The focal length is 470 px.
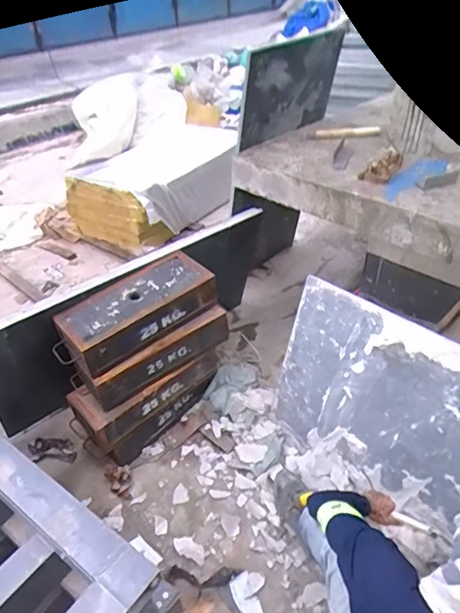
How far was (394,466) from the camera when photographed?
55.48 inches

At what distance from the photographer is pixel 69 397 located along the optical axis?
4.972 feet

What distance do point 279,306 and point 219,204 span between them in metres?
0.839

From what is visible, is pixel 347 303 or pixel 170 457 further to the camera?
pixel 170 457

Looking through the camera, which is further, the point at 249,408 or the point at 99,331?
the point at 249,408

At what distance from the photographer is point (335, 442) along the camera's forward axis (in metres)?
1.540

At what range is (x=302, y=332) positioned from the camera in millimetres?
1551

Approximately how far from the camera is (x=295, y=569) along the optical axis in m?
1.345

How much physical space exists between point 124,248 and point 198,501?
61.58 inches

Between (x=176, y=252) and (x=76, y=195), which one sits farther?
(x=76, y=195)

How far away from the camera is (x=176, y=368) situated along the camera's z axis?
1.578 m

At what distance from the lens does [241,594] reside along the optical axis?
1.298m

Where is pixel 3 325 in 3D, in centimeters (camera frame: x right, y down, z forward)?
(-64.8, 5.4, 133.2)

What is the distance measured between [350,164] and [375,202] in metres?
0.263

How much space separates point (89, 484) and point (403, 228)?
130.9 centimetres

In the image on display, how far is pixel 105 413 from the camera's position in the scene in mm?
1514

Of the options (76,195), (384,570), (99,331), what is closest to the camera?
(384,570)

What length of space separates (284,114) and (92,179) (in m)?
1.164

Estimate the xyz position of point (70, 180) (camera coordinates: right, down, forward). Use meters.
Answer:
(-0.853, -0.671, 2.482)

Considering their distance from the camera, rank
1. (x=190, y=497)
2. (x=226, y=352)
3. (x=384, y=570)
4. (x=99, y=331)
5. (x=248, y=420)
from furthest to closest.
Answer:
1. (x=226, y=352)
2. (x=248, y=420)
3. (x=190, y=497)
4. (x=99, y=331)
5. (x=384, y=570)

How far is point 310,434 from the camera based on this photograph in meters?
1.607

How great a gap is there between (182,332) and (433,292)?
3.407 feet

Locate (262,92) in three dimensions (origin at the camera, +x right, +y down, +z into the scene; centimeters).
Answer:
(11.7, -76.4, 165.6)
